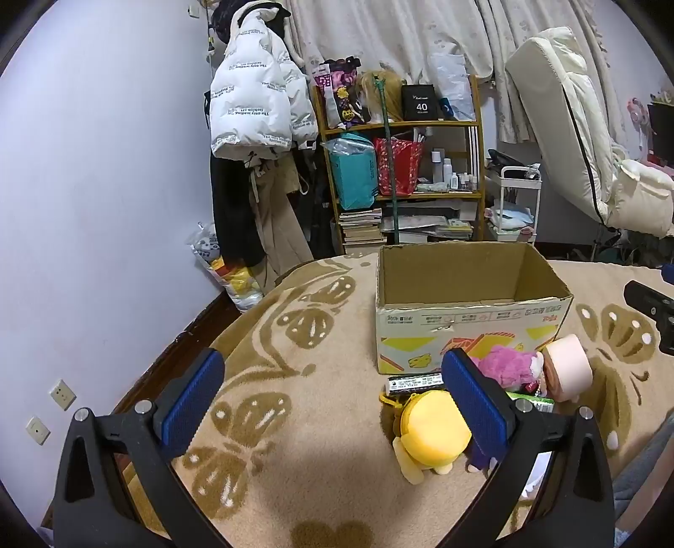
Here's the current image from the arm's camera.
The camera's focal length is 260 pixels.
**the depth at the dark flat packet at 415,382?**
9.7 in.

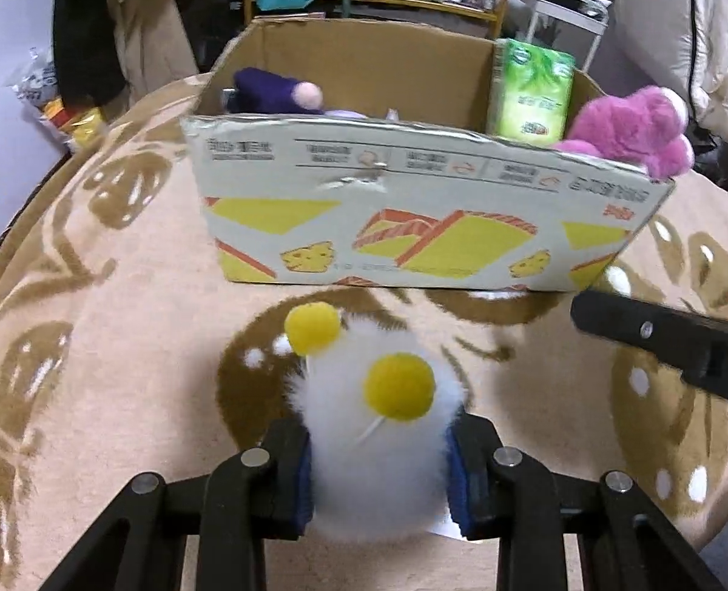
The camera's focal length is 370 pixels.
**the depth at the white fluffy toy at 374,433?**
3.2 in.

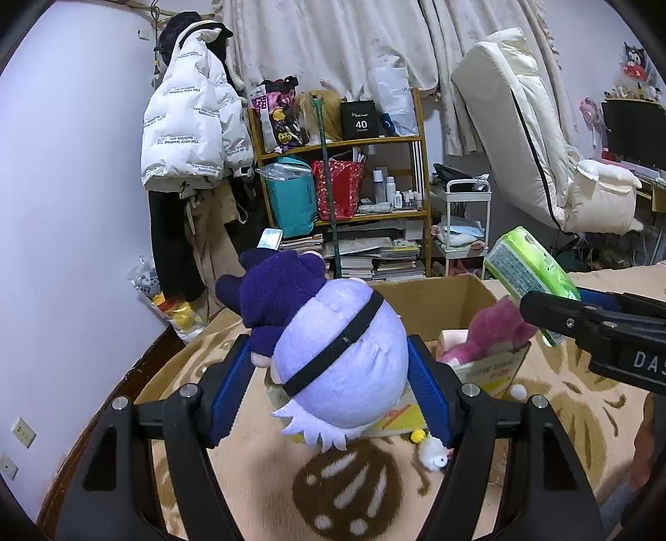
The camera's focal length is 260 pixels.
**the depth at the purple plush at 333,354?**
3.6 in.

